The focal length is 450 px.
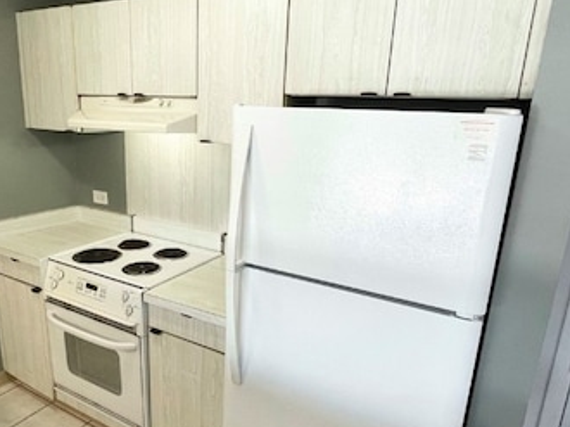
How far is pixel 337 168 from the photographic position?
126 cm

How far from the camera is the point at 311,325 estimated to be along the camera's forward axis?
1365mm

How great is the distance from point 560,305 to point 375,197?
839mm

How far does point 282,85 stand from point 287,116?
417 millimetres

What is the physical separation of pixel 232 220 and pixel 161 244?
1204 mm

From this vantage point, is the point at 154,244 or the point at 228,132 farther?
the point at 154,244

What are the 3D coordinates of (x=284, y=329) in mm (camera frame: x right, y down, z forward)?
(-10, 370, 1413)

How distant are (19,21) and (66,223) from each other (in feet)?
3.87

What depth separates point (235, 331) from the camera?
58.0 inches

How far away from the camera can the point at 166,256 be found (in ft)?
7.56

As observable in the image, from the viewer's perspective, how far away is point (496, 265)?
1.24m

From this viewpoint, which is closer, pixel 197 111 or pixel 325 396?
pixel 325 396

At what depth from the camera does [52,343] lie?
2.23 metres

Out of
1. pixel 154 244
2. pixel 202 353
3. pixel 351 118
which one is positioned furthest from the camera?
pixel 154 244

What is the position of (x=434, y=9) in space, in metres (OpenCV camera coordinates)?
(0.43, -0.60, 1.40)

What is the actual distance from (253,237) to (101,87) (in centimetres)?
126

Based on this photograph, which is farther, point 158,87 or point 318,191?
point 158,87

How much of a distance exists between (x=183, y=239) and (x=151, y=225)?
24 cm

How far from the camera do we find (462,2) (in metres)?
1.36

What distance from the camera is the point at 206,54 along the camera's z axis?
1.82m

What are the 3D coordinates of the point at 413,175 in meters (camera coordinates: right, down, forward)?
(0.31, -0.09, 1.17)

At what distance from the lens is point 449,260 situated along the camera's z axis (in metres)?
1.16

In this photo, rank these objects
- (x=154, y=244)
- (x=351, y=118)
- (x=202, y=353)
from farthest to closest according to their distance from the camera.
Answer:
(x=154, y=244) > (x=202, y=353) > (x=351, y=118)
